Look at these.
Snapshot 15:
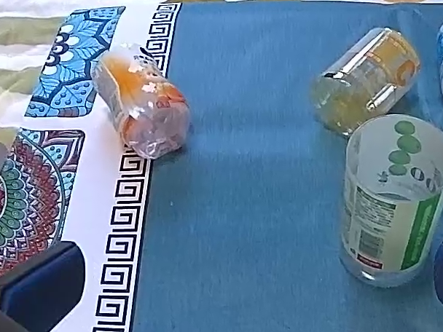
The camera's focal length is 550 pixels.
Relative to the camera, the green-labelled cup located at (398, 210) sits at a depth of twenty-nine centimetres.
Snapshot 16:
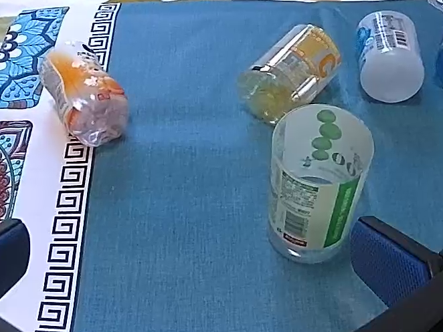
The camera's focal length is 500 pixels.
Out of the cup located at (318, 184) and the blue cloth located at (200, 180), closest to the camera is the cup.
